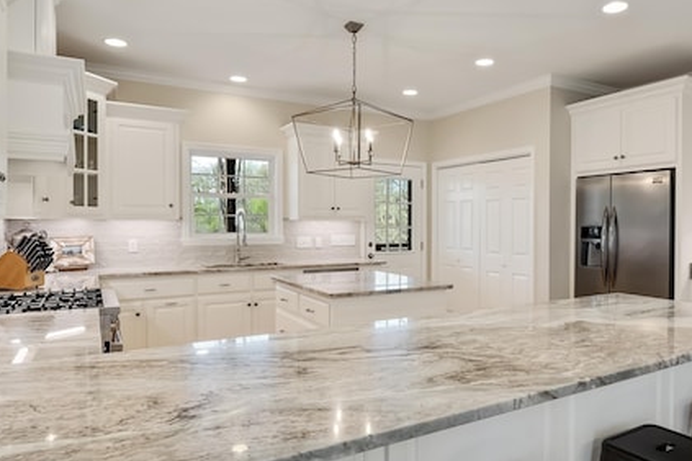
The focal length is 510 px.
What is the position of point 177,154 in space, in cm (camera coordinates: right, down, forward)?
(-151, -70, 487)

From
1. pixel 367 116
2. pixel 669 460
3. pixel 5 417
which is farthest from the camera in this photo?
pixel 367 116

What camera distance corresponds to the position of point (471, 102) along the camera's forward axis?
18.1ft

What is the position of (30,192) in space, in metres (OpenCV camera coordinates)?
(-1.97, -0.25, 3.49)

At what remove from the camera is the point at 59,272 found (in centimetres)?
450

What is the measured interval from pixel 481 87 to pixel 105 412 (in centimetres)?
471

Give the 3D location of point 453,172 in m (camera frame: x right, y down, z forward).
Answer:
(1.31, -0.70, 5.96)

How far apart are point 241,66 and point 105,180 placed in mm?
1500

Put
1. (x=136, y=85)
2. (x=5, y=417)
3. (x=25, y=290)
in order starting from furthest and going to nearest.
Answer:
(x=136, y=85) → (x=25, y=290) → (x=5, y=417)

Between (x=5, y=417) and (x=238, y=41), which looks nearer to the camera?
(x=5, y=417)

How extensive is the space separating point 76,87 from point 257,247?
10.2 feet

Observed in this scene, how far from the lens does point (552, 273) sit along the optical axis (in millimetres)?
4629

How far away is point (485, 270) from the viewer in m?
5.42

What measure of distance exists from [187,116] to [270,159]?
0.91 metres

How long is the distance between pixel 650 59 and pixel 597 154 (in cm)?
88

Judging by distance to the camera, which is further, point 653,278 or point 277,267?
point 277,267

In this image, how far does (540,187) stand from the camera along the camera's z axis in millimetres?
4681

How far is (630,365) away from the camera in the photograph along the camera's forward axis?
4.25ft

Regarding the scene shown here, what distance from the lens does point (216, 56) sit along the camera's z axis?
4326 millimetres

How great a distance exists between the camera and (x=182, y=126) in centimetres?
510

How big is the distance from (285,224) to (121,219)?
1.56 m

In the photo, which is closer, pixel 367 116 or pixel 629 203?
pixel 629 203

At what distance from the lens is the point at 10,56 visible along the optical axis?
219cm
